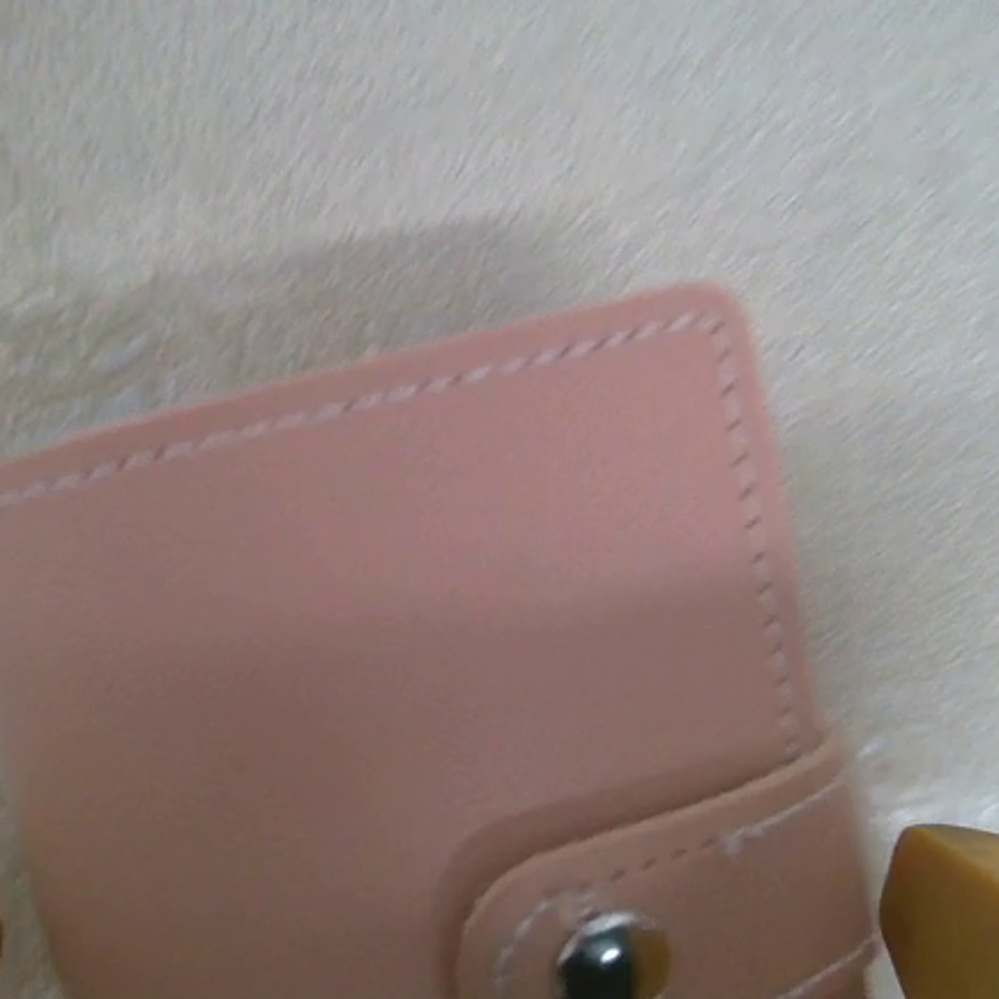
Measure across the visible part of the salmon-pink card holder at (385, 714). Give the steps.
Actual size ≈ 7.0 cm
Opposite edges: (31, 869), (811, 688)
Apparent size = √((811 − 31)² + (869 − 688)²) = 801 px
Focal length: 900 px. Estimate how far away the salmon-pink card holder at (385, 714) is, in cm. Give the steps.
Depth = focal length × actual size ÷ apparent size = 900 × 7.0 ÷ 801 = 7.9 cm
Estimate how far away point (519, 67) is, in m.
0.097
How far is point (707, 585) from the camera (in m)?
0.076
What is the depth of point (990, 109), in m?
0.099
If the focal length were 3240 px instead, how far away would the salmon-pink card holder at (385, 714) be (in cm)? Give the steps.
Depth = focal length × actual size ÷ apparent size = 3240 × 7.0 ÷ 801 = 28.3 cm
